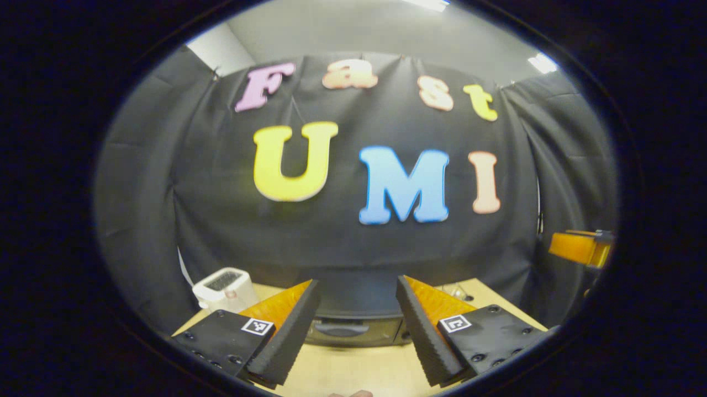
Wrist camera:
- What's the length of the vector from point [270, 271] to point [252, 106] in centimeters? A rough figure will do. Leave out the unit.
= 86
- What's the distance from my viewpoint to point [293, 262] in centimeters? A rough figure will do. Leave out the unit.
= 67
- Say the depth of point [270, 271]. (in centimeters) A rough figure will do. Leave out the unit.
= 67
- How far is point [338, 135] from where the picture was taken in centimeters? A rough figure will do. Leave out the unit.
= 63
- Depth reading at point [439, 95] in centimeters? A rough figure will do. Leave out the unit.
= 61
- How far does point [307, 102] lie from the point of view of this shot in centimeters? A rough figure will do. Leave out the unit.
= 61
